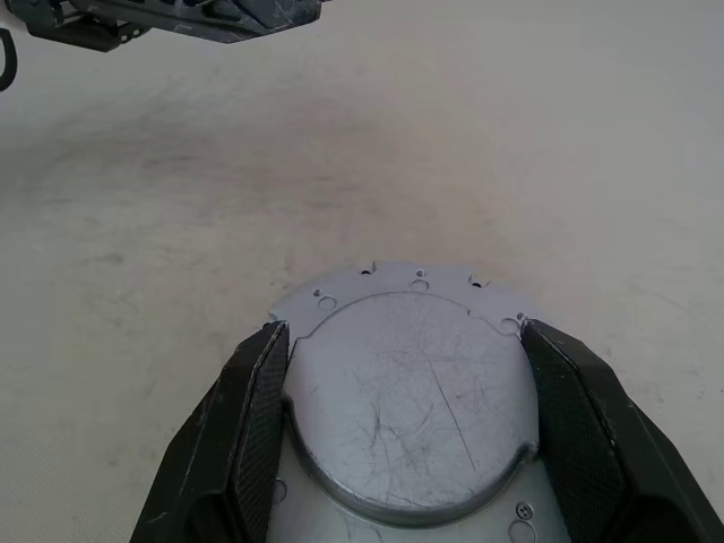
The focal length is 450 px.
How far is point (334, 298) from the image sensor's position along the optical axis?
11.5 cm

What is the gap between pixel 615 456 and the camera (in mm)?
65

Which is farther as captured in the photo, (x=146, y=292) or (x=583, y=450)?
(x=146, y=292)

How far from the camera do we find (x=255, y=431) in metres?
0.074

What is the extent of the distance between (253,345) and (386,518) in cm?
4.2

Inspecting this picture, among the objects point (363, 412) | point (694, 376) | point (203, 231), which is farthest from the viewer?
point (203, 231)

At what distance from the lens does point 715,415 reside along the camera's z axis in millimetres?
114

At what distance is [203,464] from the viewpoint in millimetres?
65

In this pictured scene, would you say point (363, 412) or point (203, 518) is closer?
point (203, 518)

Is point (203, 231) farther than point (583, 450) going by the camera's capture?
Yes

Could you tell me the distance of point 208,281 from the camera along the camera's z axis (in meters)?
0.161

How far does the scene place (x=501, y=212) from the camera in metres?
0.185

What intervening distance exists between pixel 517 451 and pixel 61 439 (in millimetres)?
113

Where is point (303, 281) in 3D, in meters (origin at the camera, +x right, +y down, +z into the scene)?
(-0.019, 0.004, 0.161)

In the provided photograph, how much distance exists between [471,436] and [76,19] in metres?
0.183

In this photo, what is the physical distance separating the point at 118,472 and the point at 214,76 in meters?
0.254

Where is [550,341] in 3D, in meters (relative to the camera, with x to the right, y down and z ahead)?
(0.040, 0.015, 0.092)

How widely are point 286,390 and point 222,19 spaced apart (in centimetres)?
11.1

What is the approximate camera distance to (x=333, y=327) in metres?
0.107

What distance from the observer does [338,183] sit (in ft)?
0.670

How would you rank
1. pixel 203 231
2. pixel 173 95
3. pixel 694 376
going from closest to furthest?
1. pixel 694 376
2. pixel 203 231
3. pixel 173 95

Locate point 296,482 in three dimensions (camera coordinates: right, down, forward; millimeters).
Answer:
(-11, 41, 85)
